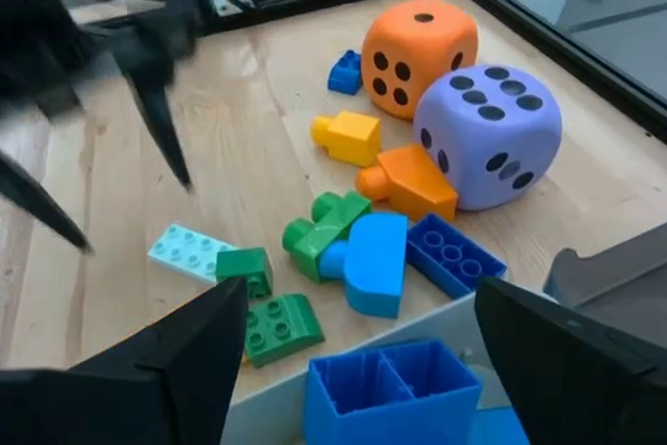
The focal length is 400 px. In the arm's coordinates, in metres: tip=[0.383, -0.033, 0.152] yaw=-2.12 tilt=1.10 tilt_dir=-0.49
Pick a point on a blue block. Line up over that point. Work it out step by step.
Blue block: pixel (390, 378)
Going straight down, the gripper lands at: (371, 390)
Offset right in the image ≈ 0.008 m
Offset up in the image ≈ 0.000 m
Image right, in the arm's axes = (cos(yaw), sin(yaw)) = (cos(-2.12), sin(-2.12)) = (-0.522, -0.853)
Image up, in the arm's axes = (-sin(yaw), cos(yaw)) = (0.853, -0.522)
Move = offset right · image right + offset up · image up = 0.008 · (-0.522, -0.853) + 0.000 · (0.853, -0.522) = (-0.004, -0.007) m
New position = tip + move = (0.383, -0.033) + (-0.004, -0.007) = (0.379, -0.040) m
Length of the move = √((-0.004)² + (-0.007)²) = 0.008 m
Lined up before moving (within 0.02 m)? 0.008 < 0.02, so yes
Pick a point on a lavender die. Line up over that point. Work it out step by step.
Lavender die: pixel (488, 130)
Going straight down, the gripper lands at: (371, 390)
Offset right in the image ≈ 0.086 m
Offset up in the image ≈ 0.155 m
Image right, in the arm's axes = (cos(yaw), sin(yaw)) = (cos(-2.12), sin(-2.12)) = (-0.522, -0.853)
Image up, in the arm's axes = (-sin(yaw), cos(yaw)) = (0.853, -0.522)
Move = offset right · image right + offset up · image up = 0.086 · (-0.522, -0.853) + 0.155 · (0.853, -0.522) = (0.087, -0.154) m
New position = tip + move = (0.383, -0.033) + (0.087, -0.154) = (0.470, -0.187) m
Length of the move = √(0.087² + (-0.154)²) = 0.177 m
Lined up before moving (within 0.02 m)? 0.177 ≥ 0.02, so no
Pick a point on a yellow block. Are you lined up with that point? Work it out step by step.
Yellow block: pixel (350, 131)
Going straight down, the gripper lands at: (371, 390)
Offset right in the image ≈ -0.002 m
Offset up in the image ≈ 0.222 m
Image right, in the arm's axes = (cos(yaw), sin(yaw)) = (cos(-2.12), sin(-2.12)) = (-0.522, -0.853)
Image up, in the arm's axes = (-sin(yaw), cos(yaw)) = (0.853, -0.522)
Move = offset right · image right + offset up · image up = -0.002 · (-0.522, -0.853) + 0.222 · (0.853, -0.522) = (0.190, -0.114) m
New position = tip + move = (0.383, -0.033) + (0.190, -0.114) = (0.573, -0.147) m
Length of the move = √(0.190² + (-0.114)²) = 0.222 m
Lined up (within 0.02 m)? 0.222 ≥ 0.02, so no
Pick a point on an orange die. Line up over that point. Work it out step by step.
Orange die: pixel (420, 55)
Going straight down, the gripper lands at: (371, 390)
Offset right in the image ≈ 0.060 m
Offset up in the image ≈ 0.263 m
Image right, in the arm's axes = (cos(yaw), sin(yaw)) = (cos(-2.12), sin(-2.12)) = (-0.522, -0.853)
Image up, in the arm's axes = (-sin(yaw), cos(yaw)) = (0.853, -0.522)
Move = offset right · image right + offset up · image up = 0.060 · (-0.522, -0.853) + 0.263 · (0.853, -0.522) = (0.193, -0.188) m
New position = tip + move = (0.383, -0.033) + (0.193, -0.188) = (0.576, -0.221) m
Length of the move = √(0.193² + (-0.188)²) = 0.269 m
Lined up before moving (within 0.02 m)? 0.269 ≥ 0.02, so no
